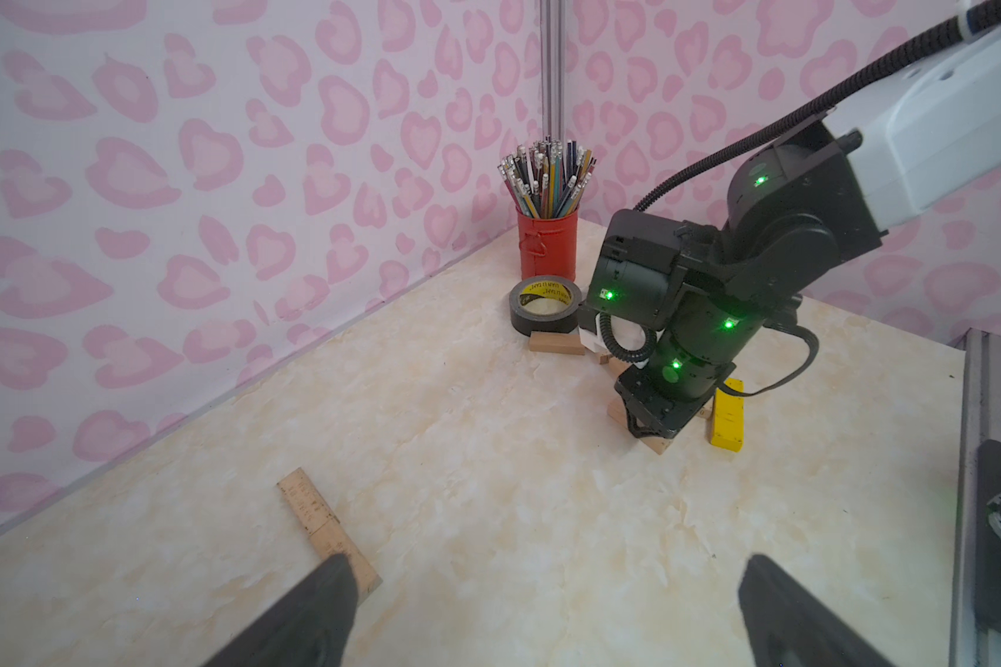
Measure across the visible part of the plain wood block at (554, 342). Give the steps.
True size ≈ 7.1 cm
Edges: (529, 340), (583, 345)
Size in the image = √((583 − 529)² + (345 − 340)²) = 54 px
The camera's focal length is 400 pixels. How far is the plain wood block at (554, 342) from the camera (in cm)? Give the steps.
Distance = focal length × true size / size in the image = 400 × 7.1 / 54 = 52.6 cm
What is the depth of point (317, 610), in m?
0.08
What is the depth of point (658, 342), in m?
0.31
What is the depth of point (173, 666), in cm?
30.3
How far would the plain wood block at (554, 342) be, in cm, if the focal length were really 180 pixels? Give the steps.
Distance = focal length × true size / size in the image = 180 × 7.1 / 54 = 23.7 cm
